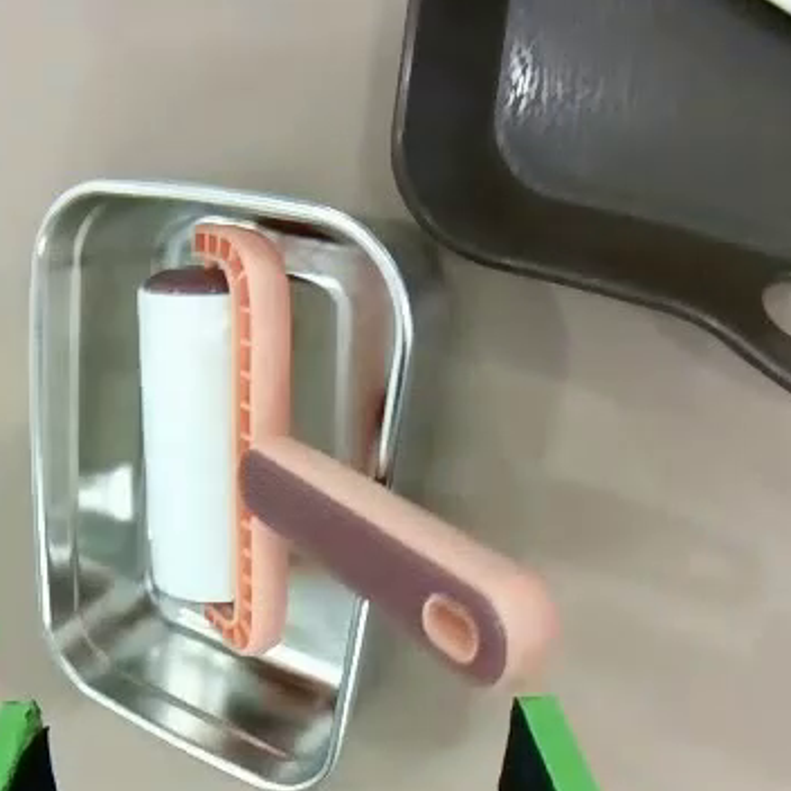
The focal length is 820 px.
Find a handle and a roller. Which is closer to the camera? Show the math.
Handle: pixel (457, 594), depth ≈ 15.1 cm
Roller: pixel (237, 493), depth ≈ 24.1 cm
Depths: 15.1 < 24.1
Closer to the camera: handle
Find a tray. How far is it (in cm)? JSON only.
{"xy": [625, 129], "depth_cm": 18.8}
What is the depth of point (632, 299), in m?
0.182
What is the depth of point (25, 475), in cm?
35.9
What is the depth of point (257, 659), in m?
0.309
